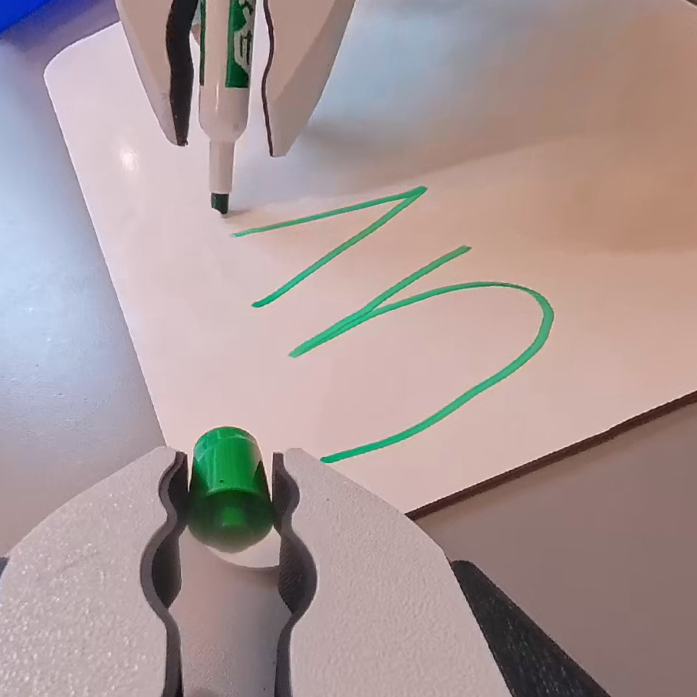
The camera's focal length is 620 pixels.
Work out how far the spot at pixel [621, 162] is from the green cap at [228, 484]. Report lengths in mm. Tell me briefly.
Just about 179 mm.
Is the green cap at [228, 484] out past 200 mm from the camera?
No
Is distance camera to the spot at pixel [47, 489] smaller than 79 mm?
No
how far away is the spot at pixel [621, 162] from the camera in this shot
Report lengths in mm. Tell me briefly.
238 mm, roughly.
